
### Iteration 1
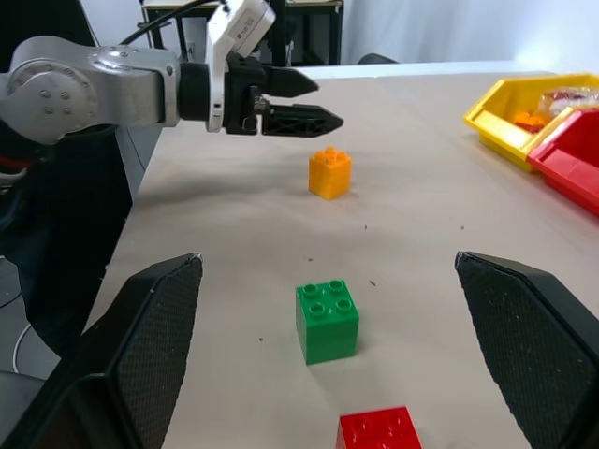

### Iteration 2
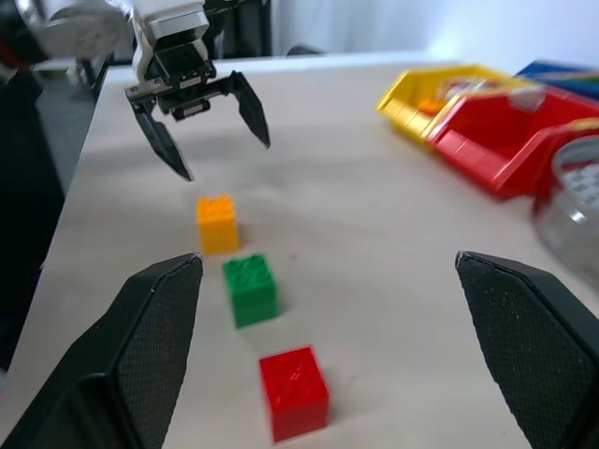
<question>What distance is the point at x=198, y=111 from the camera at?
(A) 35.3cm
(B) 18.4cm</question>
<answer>(A)</answer>
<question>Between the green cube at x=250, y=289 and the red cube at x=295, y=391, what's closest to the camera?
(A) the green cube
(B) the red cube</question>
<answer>(B)</answer>
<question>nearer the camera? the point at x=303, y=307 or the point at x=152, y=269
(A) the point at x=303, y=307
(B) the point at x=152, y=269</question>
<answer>(B)</answer>
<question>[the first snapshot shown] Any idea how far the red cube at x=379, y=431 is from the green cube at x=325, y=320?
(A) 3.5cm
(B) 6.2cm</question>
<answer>(B)</answer>
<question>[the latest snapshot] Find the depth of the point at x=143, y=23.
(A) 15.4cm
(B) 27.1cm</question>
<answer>(B)</answer>
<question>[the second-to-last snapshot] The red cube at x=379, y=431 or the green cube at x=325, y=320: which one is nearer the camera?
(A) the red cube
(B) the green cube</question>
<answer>(A)</answer>
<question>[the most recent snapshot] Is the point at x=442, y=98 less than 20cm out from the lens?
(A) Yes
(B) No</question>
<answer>(B)</answer>
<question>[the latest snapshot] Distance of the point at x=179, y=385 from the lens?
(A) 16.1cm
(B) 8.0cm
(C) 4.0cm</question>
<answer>(B)</answer>
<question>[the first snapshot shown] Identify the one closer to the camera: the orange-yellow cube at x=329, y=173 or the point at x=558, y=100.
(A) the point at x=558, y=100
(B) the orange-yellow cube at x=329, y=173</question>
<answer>(B)</answer>
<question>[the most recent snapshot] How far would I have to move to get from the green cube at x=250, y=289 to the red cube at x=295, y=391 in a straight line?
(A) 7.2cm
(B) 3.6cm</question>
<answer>(A)</answer>
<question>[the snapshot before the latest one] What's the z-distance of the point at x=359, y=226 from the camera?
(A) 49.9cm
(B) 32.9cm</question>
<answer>(B)</answer>
